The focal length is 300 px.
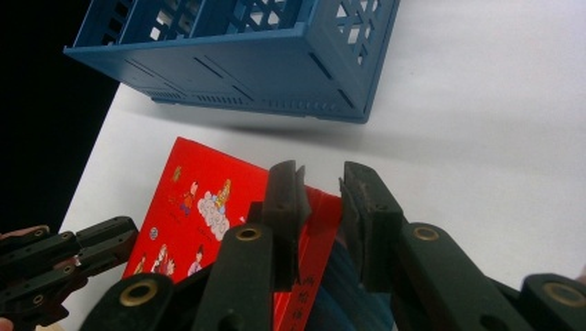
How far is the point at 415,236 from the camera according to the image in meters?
0.069

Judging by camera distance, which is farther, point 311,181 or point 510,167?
point 311,181

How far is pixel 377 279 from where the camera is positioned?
7.7 cm

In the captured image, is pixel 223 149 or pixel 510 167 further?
pixel 223 149

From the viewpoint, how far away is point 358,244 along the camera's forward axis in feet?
0.263

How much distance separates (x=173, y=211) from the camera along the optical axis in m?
0.200

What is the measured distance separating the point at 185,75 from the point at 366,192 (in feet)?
0.603

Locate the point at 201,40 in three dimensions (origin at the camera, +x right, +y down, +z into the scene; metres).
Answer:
(-0.049, -0.067, 0.160)

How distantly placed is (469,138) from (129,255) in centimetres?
25.0

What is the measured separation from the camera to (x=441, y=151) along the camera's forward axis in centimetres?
17.6

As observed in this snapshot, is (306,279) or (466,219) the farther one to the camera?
(466,219)

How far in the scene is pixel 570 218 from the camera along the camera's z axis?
141 millimetres

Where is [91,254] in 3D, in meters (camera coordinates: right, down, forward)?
(-0.146, 0.065, 0.217)

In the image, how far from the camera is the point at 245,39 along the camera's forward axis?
142mm

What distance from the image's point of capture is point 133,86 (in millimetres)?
302
